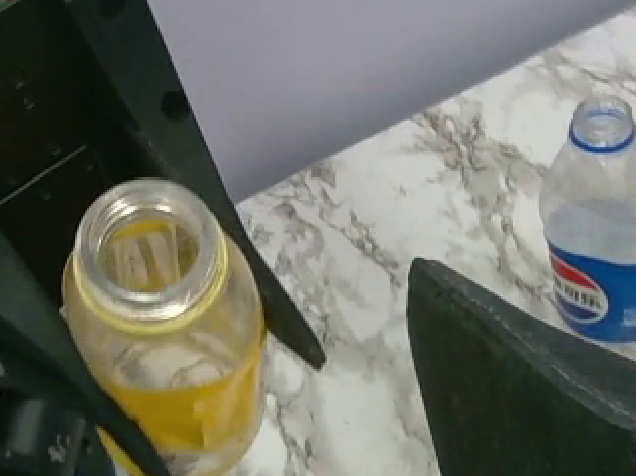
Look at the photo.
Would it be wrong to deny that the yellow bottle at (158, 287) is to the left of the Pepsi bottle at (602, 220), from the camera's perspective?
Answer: yes
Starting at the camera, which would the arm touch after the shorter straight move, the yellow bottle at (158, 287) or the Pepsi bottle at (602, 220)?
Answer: the yellow bottle
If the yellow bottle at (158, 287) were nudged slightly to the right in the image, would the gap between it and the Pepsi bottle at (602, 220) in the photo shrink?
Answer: yes
